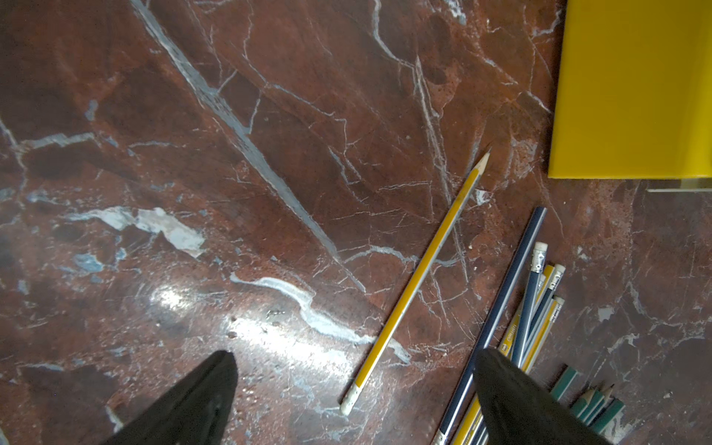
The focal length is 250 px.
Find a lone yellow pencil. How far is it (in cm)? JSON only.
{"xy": [420, 273], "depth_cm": 16.0}
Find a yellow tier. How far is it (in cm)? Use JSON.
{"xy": [632, 89], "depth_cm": 12.7}
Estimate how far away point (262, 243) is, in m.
0.136
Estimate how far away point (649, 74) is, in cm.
12.1
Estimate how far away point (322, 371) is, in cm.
15.5
